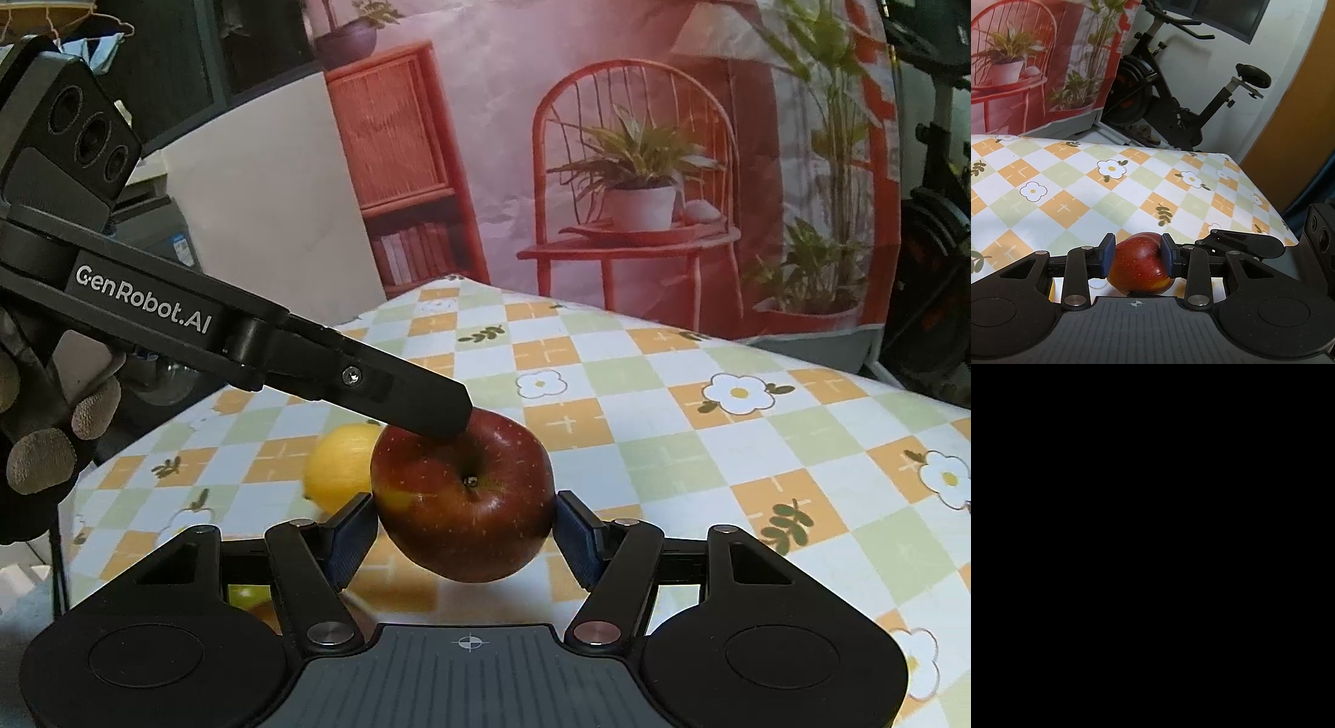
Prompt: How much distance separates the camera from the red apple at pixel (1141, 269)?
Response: 141 mm

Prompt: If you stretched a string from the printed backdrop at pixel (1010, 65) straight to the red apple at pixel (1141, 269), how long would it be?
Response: 784 mm

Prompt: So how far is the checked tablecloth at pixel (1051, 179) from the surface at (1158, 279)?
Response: 251 mm

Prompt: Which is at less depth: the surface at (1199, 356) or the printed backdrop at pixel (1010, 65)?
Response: the surface at (1199, 356)

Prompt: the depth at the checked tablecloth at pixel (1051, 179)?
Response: 311 mm

